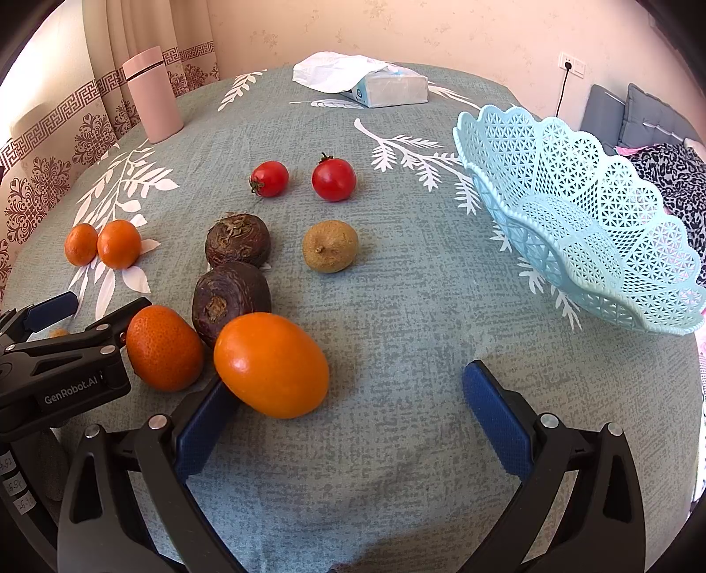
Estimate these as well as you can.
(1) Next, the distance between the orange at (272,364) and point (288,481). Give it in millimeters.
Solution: 48 mm
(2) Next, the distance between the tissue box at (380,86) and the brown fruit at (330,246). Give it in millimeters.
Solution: 259 mm
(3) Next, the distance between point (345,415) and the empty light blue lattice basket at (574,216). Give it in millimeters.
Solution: 222 mm
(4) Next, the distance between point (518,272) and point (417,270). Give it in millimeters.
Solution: 64 mm
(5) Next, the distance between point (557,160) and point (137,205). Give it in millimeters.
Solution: 400 mm
